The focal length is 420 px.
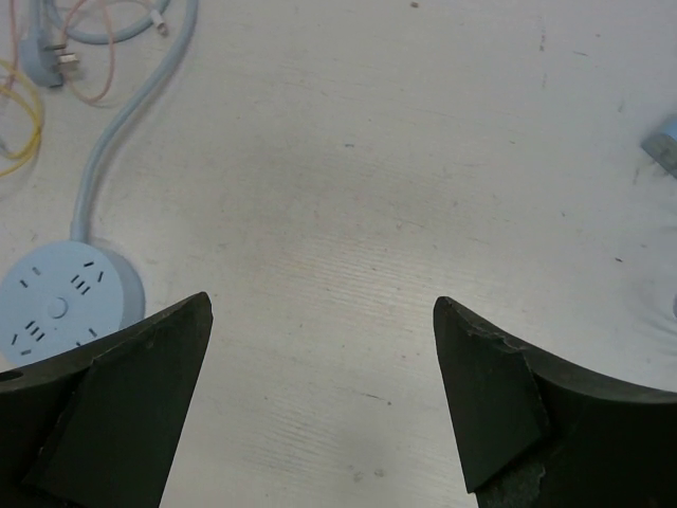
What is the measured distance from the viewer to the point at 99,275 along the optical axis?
29.8 centimetres

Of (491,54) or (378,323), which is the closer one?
(378,323)

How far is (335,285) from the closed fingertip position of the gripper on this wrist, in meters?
0.165

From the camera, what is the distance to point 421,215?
1.050ft

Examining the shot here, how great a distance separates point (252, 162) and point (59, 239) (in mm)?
170

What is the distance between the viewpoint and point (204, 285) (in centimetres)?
32.1

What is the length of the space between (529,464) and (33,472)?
0.086m

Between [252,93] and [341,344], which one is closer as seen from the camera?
[341,344]

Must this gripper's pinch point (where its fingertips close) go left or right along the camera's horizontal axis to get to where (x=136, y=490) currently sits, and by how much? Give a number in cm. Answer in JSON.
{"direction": "left", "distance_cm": 4.2}

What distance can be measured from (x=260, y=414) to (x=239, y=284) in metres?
0.098

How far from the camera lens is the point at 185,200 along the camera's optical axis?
33.4 cm

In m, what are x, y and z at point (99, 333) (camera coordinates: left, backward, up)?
(0.169, -0.291, -0.052)

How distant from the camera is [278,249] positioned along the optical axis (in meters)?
0.322

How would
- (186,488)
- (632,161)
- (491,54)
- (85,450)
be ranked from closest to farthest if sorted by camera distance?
1. (85,450)
2. (186,488)
3. (632,161)
4. (491,54)

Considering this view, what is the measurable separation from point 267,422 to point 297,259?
0.122 meters

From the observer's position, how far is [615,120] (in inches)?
12.75

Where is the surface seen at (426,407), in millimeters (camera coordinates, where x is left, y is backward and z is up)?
(-63, -295, -106)

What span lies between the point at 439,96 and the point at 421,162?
5.9 cm

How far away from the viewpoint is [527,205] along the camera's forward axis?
0.316m

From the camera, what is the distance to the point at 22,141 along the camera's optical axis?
1.160 feet

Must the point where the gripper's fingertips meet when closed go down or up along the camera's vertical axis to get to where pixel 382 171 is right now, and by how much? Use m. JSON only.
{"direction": "up", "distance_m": 0.086}

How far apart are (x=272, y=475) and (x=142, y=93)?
0.322 metres

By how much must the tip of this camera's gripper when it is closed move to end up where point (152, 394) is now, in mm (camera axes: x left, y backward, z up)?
(41, 45, -17)

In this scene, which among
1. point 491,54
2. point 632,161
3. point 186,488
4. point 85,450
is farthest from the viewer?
point 491,54

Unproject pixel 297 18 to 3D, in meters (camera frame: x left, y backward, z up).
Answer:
(0.036, -0.357, 0.210)

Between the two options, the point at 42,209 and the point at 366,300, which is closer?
the point at 366,300

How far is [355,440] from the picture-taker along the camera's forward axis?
295mm
